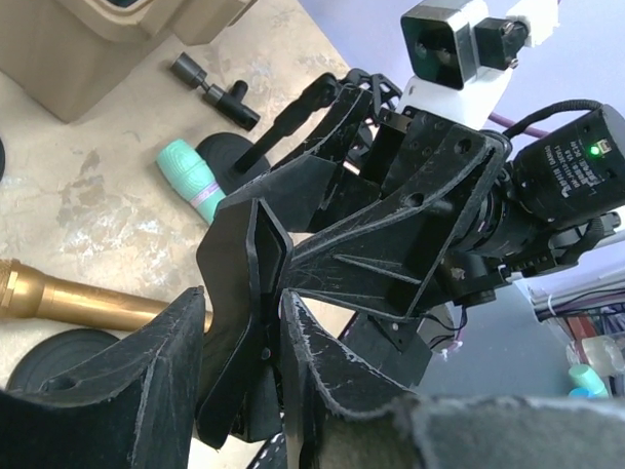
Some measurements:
1. Straight-line distance, gripper fingertips to the gold microphone at (6, 289)? Use millimeters.
253 mm
2. How far must the jaws travel forward to reach the level of the teal microphone at (184, 168)? Use millimeters.
276 mm
3. Given the gripper's current pointing direction, how far ahead of the fingertips is the tan ribbed plastic case at (67, 42)? Use millimeters.
265 mm
